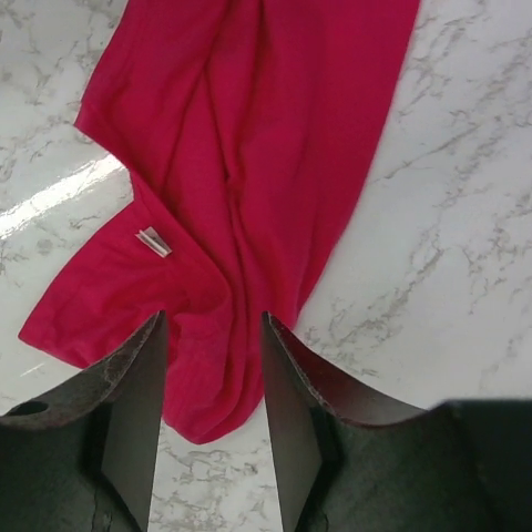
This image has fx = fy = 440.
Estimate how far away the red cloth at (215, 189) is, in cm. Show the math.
Physical span ≈ 17.9 cm
Opposite edges: (112, 153), (340, 233)
Apparent span = sqrt((340 - 112)^2 + (233 - 153)^2) = 242 px
Depth = focal length * physical span / apparent span = 440 * 17.9 / 242 = 32.5 cm
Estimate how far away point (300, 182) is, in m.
0.320
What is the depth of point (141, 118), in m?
0.322
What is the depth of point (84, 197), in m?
0.340
